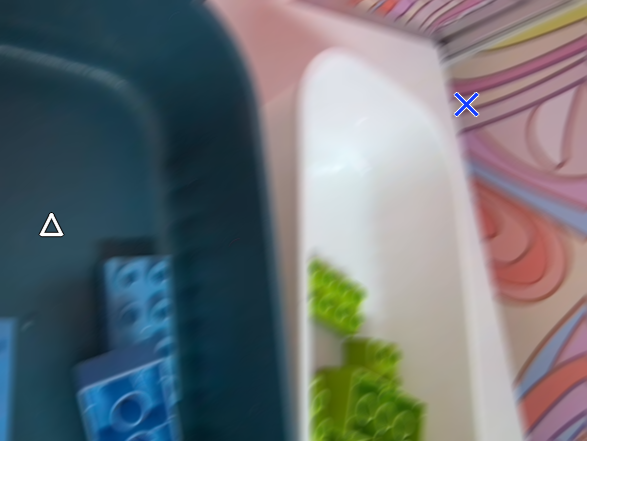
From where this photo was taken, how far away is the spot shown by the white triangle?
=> about 18.4 cm
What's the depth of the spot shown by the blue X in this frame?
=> about 60.4 cm
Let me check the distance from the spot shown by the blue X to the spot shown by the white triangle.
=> about 53.9 cm
